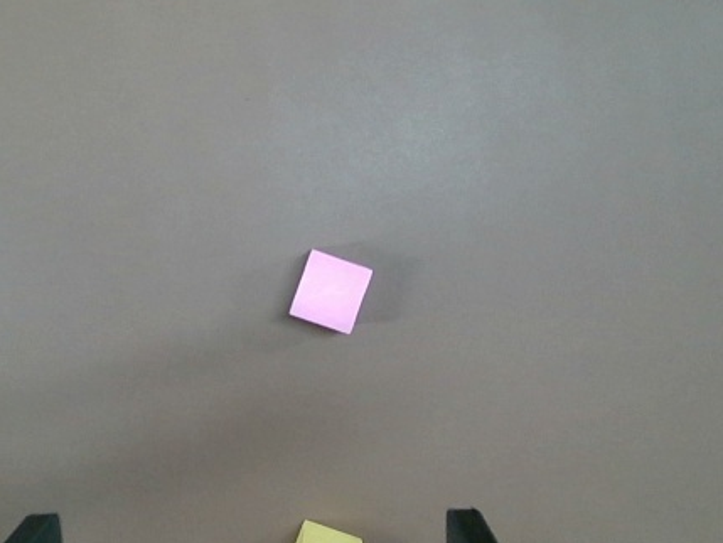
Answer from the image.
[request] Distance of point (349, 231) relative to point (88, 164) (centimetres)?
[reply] 26.7 centimetres
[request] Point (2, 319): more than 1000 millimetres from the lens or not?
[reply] No
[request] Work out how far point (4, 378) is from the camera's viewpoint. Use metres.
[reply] 0.633 metres
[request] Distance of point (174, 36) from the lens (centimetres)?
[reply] 62.1 centimetres
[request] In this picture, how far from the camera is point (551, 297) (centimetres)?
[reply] 66.4 centimetres
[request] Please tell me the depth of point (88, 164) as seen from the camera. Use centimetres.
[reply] 62.5 centimetres
